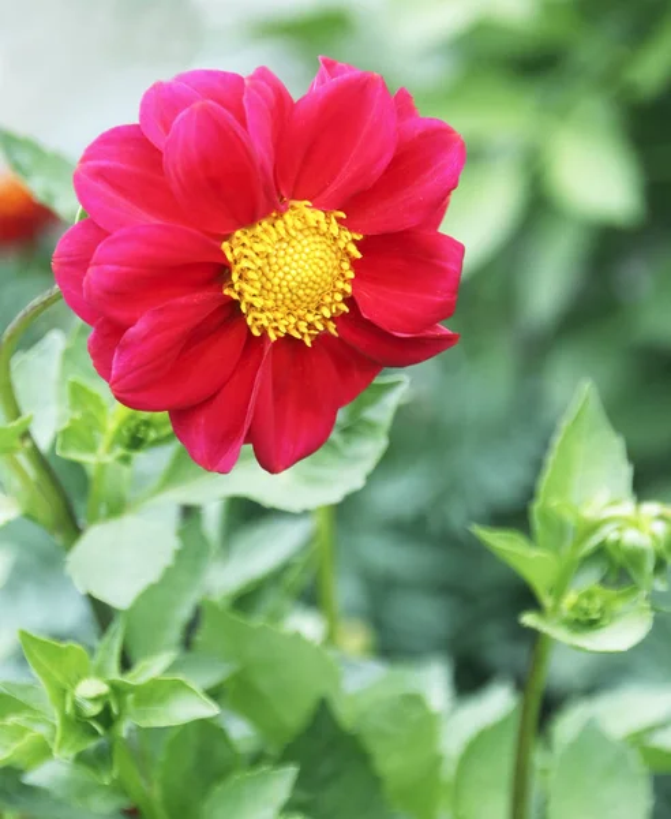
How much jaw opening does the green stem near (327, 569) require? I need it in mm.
About 4 mm
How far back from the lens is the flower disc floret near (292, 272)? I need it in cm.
About 31.7 cm
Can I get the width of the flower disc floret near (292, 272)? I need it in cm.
About 2.5 cm
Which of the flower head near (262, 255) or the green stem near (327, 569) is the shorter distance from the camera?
The flower head
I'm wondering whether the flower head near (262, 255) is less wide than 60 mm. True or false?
False
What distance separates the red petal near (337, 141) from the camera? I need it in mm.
About 308 mm
